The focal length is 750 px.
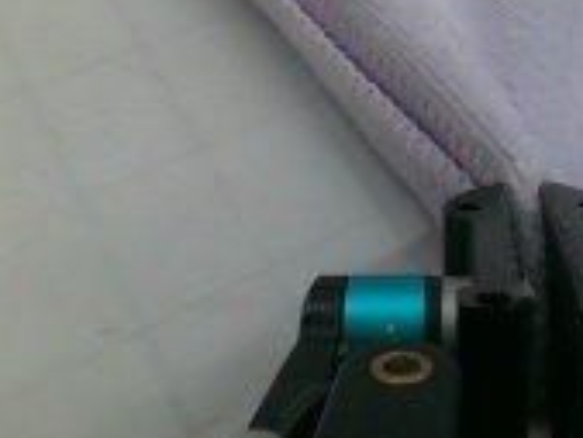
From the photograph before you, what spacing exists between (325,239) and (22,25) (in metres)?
0.066

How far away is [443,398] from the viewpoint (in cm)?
6.5

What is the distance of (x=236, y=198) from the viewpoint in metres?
0.123

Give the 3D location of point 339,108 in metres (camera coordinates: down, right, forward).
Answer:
(-0.017, 0.008, 0.119)

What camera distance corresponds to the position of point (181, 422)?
0.349ft

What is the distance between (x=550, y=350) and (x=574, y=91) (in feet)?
0.180

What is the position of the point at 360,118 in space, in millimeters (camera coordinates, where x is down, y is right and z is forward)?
(-15, 11, 114)

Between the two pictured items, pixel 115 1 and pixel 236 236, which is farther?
pixel 115 1

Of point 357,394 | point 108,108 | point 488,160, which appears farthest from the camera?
point 108,108

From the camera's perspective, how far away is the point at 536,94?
119 mm

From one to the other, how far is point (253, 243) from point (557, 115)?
0.053 m

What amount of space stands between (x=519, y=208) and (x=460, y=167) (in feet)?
0.042

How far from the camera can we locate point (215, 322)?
113 millimetres

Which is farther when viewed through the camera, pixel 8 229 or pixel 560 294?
pixel 8 229

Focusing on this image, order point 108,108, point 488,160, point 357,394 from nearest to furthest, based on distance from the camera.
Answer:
point 357,394, point 488,160, point 108,108

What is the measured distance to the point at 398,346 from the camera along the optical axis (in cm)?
7.3

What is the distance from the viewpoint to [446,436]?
6.0cm

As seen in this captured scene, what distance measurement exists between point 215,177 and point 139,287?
0.021 meters

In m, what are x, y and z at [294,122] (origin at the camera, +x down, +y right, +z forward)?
(-0.016, 0.001, 0.130)

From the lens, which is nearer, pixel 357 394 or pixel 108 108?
pixel 357 394

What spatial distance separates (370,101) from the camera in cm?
11.1

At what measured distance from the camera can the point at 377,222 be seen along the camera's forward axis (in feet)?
0.394
